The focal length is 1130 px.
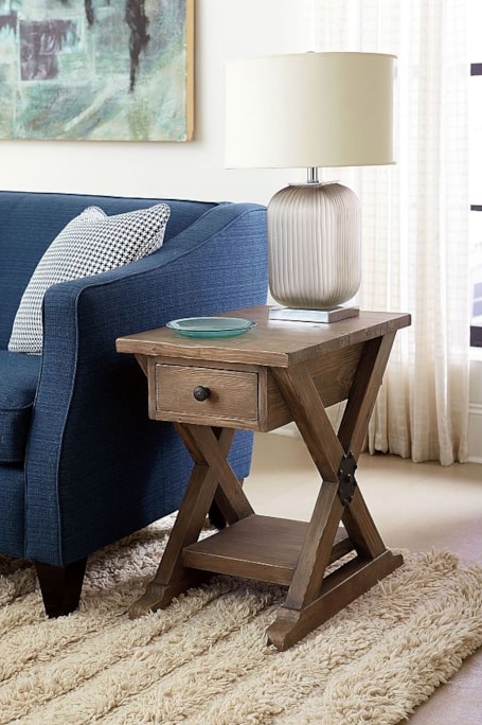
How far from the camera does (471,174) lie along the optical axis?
383 cm

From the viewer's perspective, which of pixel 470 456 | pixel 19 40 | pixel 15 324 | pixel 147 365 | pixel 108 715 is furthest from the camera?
pixel 19 40

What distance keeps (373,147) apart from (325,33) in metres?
1.41

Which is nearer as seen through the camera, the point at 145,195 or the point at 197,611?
the point at 197,611

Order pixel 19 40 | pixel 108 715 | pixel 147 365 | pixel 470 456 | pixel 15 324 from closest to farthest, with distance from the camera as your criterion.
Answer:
pixel 108 715 < pixel 147 365 < pixel 15 324 < pixel 470 456 < pixel 19 40

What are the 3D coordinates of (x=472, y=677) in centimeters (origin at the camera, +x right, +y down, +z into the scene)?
(44, 60, 216)

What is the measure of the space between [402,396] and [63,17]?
2.01m

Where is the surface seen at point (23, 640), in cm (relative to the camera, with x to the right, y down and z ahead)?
(-43, 56, 227)

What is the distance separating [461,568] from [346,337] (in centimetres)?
69

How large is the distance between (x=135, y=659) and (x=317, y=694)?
0.37 meters

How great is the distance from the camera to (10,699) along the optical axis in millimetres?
2020

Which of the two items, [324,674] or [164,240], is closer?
[324,674]

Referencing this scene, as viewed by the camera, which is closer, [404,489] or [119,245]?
[119,245]

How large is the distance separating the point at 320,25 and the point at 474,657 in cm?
228

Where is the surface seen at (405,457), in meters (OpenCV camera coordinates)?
(0.54, 0.31, 3.76)

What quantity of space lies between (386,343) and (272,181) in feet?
4.96

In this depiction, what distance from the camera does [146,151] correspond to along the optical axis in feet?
14.0

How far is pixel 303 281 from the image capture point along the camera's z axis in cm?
253

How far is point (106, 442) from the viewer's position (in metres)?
2.46

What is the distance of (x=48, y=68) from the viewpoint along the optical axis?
4.48 meters

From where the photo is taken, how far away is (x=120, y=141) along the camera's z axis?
432 centimetres

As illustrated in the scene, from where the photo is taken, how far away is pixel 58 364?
2.36 meters

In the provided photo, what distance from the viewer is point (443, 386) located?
144 inches
